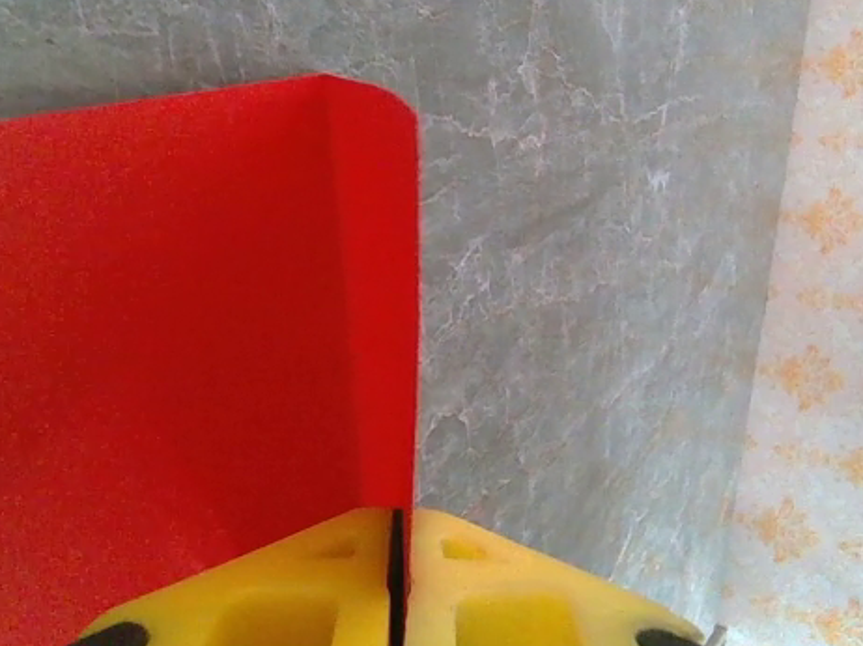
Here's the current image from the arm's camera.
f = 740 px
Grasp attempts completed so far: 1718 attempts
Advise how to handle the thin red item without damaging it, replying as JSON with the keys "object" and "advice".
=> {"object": "thin red item", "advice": "Hold it lightly by an edge and move it slowly so it doesn't crumple or tear."}
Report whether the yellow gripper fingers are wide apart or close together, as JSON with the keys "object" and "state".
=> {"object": "yellow gripper fingers", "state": "close together"}
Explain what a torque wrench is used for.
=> A torque wrench is used to tighten a nut or bolt to a specific torque.
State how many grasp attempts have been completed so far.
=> So far, 1718 grasp attempts have been completed.
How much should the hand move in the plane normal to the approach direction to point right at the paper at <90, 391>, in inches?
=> 1.8 inches left / 0.4 inches up.
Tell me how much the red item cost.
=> The photo doesn't show what the red item cost, so I can't tell.
